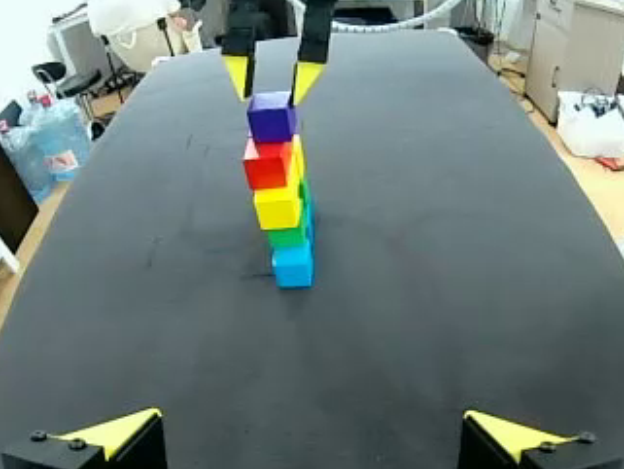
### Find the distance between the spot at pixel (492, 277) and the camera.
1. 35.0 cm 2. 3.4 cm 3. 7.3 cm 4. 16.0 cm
1. 35.0 cm

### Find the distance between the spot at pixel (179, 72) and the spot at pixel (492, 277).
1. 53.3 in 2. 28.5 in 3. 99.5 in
2. 28.5 in

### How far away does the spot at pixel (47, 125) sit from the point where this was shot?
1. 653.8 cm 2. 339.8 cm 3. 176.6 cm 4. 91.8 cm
3. 176.6 cm

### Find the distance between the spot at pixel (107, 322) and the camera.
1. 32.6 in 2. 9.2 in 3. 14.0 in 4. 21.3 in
3. 14.0 in

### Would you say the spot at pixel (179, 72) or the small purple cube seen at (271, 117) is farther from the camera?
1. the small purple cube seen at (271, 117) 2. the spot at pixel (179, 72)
2. the spot at pixel (179, 72)

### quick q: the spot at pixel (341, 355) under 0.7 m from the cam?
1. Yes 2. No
1. Yes

